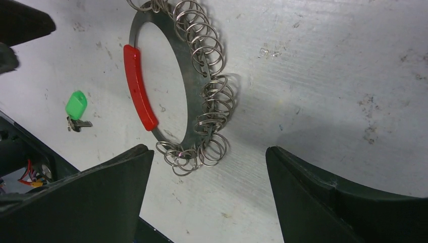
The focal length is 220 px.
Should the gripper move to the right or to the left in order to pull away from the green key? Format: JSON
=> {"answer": "right"}
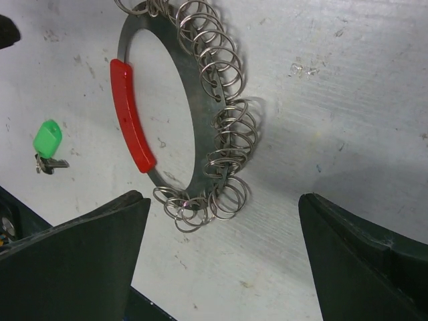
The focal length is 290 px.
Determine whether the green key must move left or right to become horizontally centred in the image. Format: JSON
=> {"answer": "right"}
